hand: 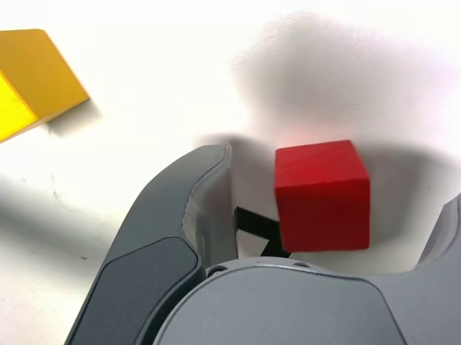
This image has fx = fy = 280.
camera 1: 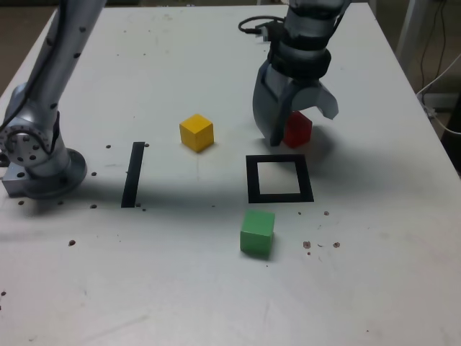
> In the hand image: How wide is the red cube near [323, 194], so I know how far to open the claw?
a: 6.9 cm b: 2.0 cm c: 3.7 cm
c
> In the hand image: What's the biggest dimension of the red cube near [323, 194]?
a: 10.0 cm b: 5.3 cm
b
